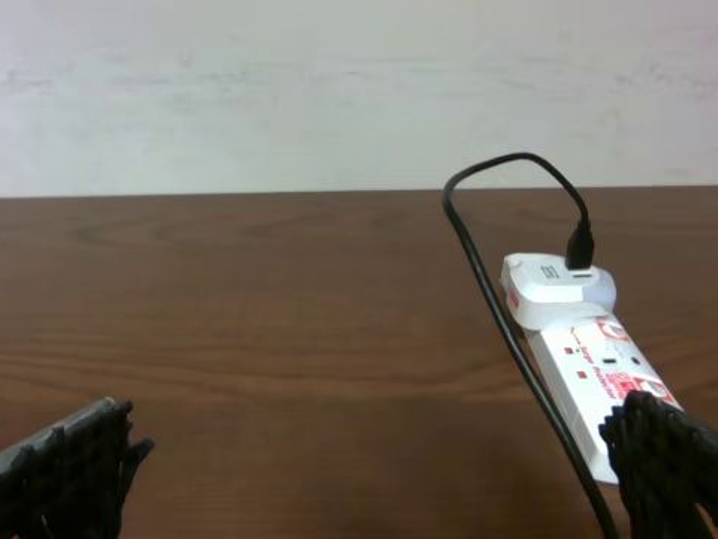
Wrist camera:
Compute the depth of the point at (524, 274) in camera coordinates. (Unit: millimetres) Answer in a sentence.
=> From the viewpoint of this photo, the point at (524, 274) is 348 millimetres away.
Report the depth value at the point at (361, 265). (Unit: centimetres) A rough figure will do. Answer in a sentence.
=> From where the picture was taken, the point at (361, 265) is about 46 centimetres away.
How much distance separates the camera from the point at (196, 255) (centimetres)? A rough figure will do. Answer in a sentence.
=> Measured from the camera, the point at (196, 255) is 49 centimetres away.
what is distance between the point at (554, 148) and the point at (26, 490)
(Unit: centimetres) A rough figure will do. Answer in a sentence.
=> The distance of the point at (554, 148) from the point at (26, 490) is about 62 centimetres.
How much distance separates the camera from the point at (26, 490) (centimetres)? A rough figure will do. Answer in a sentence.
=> In this image, the depth of the point at (26, 490) is roughly 7 centimetres.
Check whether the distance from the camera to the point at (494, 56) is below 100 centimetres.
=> yep
